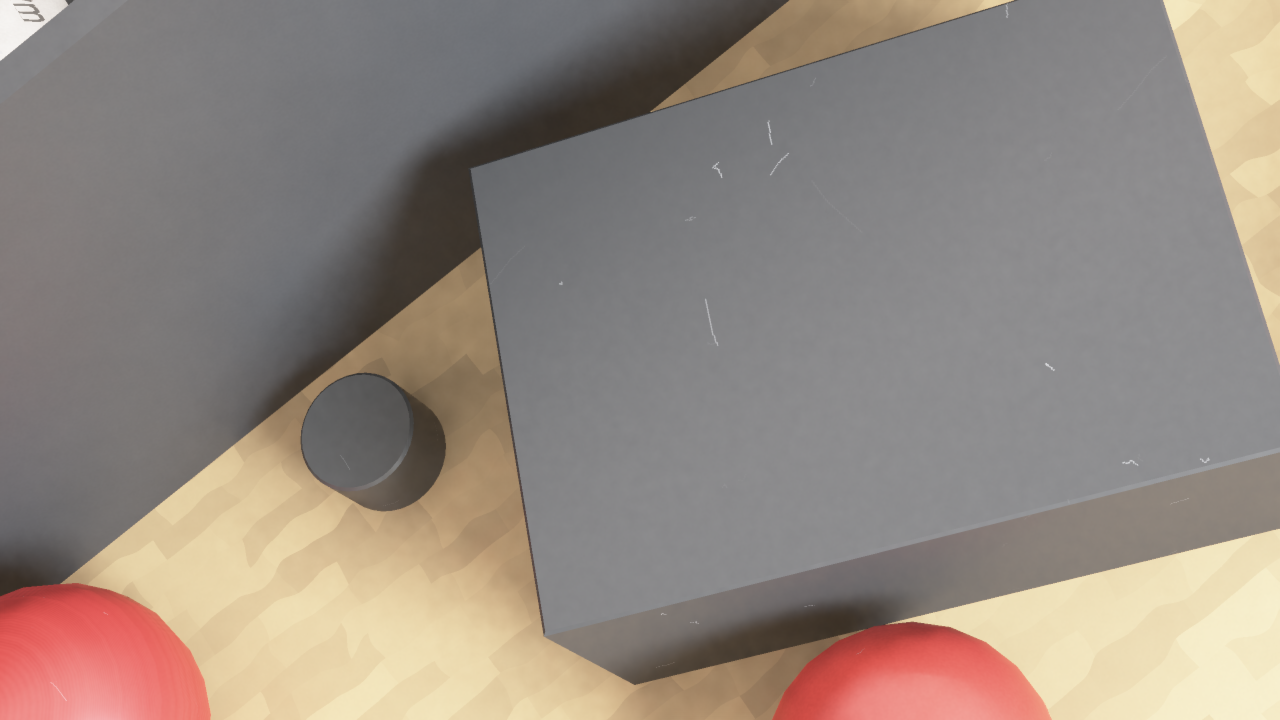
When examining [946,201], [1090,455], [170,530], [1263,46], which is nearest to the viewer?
[1090,455]

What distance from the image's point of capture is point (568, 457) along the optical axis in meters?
0.454

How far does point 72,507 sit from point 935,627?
0.244 metres

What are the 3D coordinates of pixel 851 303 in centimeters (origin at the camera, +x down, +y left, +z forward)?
(-1.3, -4.8, 44.5)

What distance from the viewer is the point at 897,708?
0.424 meters

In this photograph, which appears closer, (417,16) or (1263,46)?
(417,16)

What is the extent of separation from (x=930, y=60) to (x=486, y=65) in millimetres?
114

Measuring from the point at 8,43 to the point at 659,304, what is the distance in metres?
0.211

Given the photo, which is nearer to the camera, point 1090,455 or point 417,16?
point 1090,455

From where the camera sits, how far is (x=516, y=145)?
0.532 m

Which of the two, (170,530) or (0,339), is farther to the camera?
(170,530)

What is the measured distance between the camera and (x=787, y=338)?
44.7 centimetres

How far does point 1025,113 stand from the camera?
0.447 m

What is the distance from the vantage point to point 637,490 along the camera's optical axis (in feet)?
1.464

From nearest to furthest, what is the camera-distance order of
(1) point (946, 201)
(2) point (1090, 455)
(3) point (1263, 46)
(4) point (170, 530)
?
(2) point (1090, 455), (1) point (946, 201), (3) point (1263, 46), (4) point (170, 530)

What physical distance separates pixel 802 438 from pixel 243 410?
0.188 meters

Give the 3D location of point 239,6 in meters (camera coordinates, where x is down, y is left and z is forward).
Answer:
(-0.078, 0.088, 0.429)

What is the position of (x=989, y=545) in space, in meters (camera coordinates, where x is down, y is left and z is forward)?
(0.042, -0.078, 0.437)

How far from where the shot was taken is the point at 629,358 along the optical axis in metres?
0.457

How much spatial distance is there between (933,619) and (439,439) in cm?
14.5

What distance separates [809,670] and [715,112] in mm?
134

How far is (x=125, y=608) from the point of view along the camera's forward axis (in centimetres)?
50.6

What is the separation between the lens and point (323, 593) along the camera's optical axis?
1.778 ft
